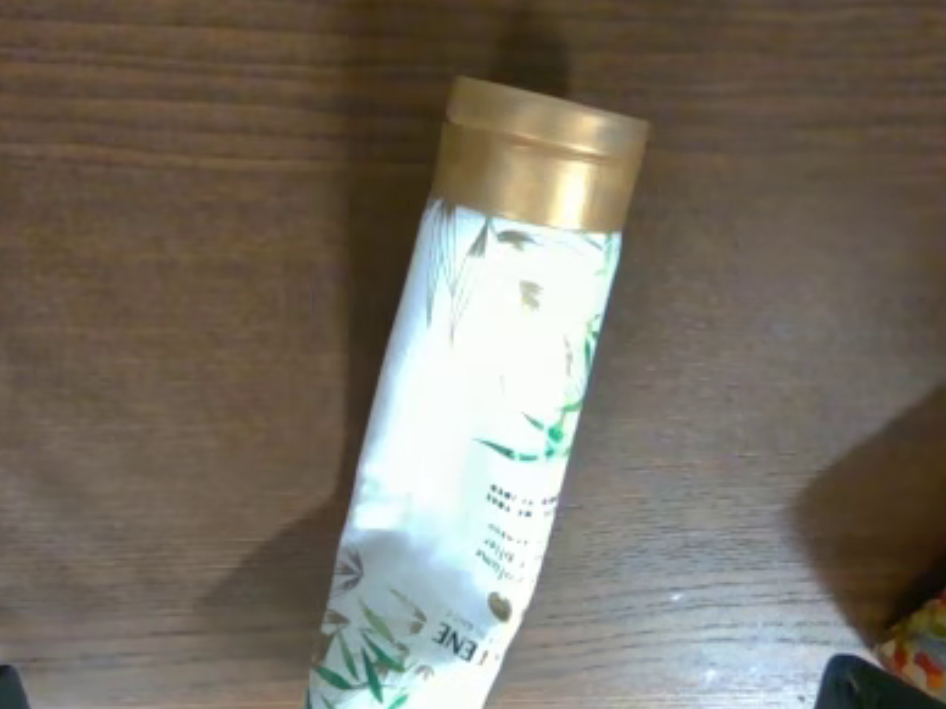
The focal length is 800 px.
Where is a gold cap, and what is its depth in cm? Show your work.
Location: (537, 154)
Edge pixels: (443, 135), (632, 183)
Span in pixels = √((632 - 443)² + (183 - 135)²) = 195 px
Real span ≈ 4.4 cm
Distance = focal length × real span / span in pixels = 800 × 4.4 / 195 = 18.1 cm
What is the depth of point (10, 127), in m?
0.205
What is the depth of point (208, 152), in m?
0.210
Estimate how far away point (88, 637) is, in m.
0.261
